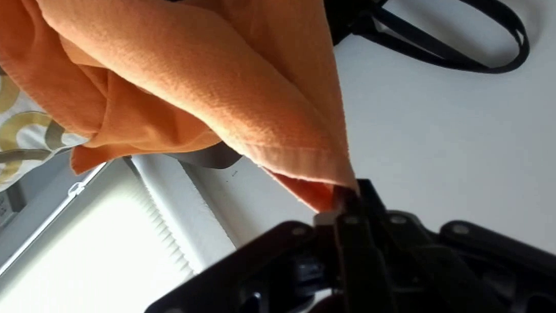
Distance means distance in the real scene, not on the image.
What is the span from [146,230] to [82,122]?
1.771ft

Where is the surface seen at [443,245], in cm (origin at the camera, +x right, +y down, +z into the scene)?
(4.8, 2.6, 10.8)

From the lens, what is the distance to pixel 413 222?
0.413 ft

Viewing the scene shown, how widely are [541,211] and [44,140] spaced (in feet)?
2.574

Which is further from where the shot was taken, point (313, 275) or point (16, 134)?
point (16, 134)

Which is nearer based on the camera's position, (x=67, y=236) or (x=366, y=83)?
(x=366, y=83)

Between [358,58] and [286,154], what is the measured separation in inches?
29.35

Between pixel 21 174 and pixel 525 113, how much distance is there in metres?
0.846

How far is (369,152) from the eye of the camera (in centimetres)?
77.9

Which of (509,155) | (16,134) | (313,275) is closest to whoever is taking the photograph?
(313,275)

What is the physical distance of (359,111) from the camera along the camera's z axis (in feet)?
2.659

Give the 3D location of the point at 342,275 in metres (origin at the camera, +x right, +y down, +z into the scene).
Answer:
(0.016, 0.029, 0.091)

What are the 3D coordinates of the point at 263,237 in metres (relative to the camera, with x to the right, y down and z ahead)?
(-0.004, 0.025, 0.116)

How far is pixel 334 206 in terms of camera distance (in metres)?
0.152

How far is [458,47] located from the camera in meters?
0.737

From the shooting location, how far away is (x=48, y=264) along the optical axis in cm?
113.8

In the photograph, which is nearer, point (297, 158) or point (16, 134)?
point (297, 158)

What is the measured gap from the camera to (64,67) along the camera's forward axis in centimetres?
52.3

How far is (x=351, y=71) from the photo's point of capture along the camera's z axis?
84.2cm

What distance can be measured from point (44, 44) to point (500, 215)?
748 millimetres

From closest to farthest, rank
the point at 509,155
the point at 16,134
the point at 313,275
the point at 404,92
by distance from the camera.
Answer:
the point at 313,275, the point at 16,134, the point at 509,155, the point at 404,92

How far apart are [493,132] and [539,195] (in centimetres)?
12.9

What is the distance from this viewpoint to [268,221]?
0.890 metres
